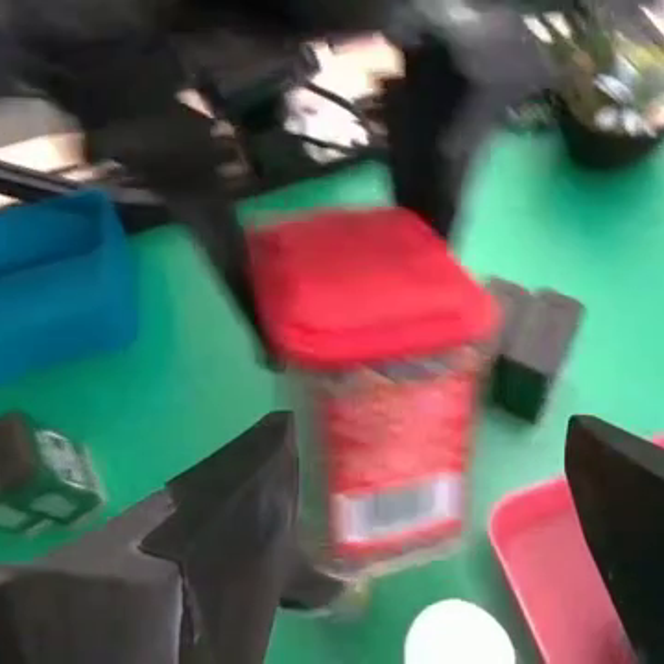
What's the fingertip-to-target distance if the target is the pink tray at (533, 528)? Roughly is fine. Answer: 31 cm.
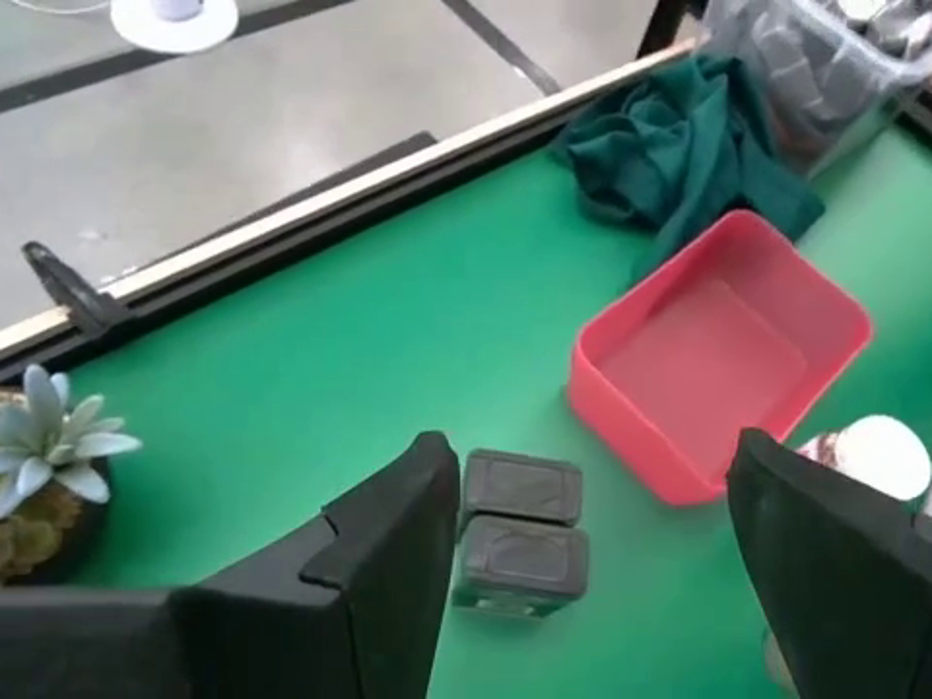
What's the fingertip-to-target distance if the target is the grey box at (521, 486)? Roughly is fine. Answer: 20 cm.
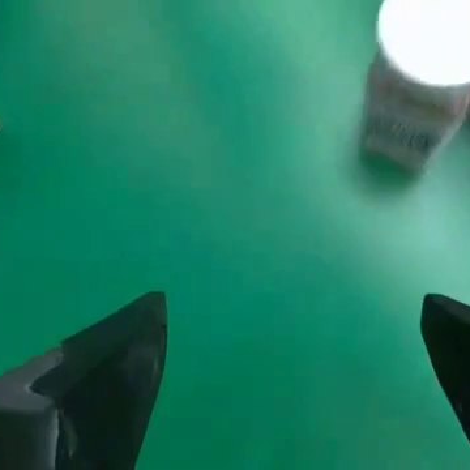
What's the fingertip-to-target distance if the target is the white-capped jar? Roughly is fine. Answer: 10 cm.
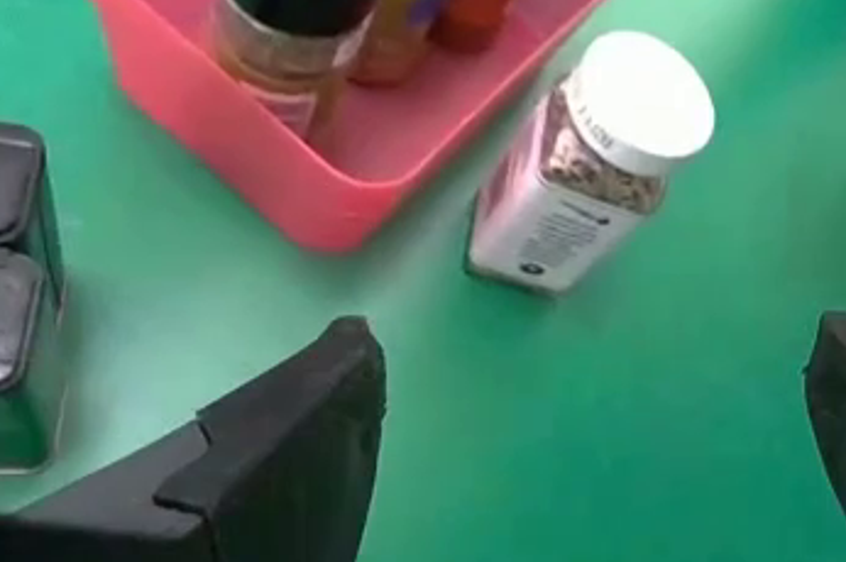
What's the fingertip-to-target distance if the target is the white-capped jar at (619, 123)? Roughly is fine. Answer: 13 cm.
